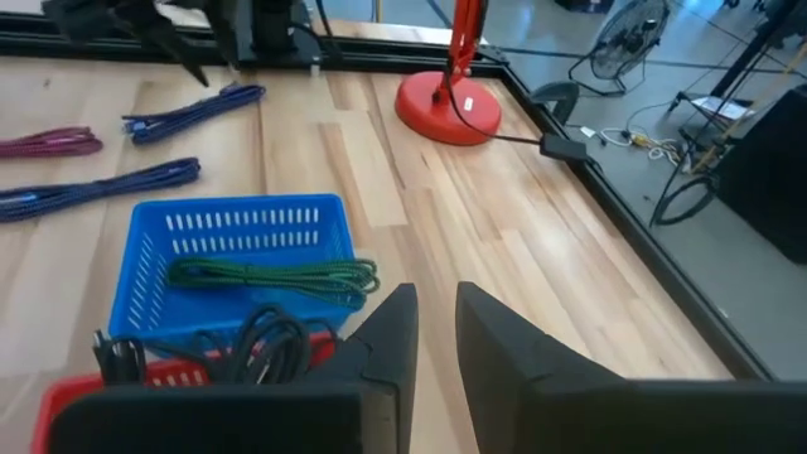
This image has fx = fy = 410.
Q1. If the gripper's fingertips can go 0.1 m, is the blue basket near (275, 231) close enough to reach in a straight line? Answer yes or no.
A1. No

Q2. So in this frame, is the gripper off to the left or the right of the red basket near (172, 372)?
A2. Right

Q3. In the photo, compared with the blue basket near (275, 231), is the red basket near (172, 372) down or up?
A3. Down

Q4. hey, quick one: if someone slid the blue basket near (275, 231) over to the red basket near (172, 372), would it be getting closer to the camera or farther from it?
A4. Closer

